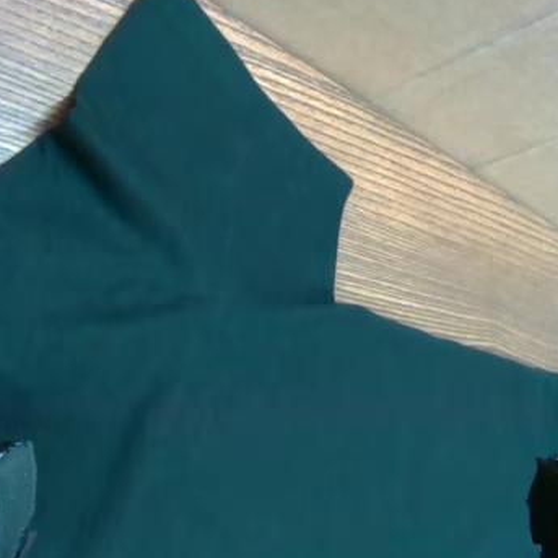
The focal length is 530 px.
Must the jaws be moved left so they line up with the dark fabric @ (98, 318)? Yes.
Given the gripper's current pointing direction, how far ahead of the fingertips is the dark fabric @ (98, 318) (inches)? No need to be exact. Around 5 in forward.
